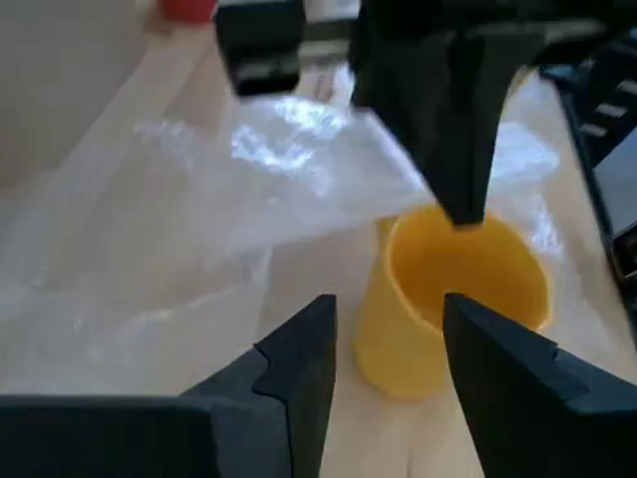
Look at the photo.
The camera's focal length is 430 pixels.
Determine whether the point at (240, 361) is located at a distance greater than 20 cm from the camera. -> no
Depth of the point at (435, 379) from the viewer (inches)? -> 9.0 in
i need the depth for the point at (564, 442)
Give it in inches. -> 2.0 in
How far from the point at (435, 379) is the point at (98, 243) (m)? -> 0.228 m
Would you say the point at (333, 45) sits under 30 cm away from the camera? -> yes
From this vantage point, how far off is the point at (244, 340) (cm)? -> 26.8 cm
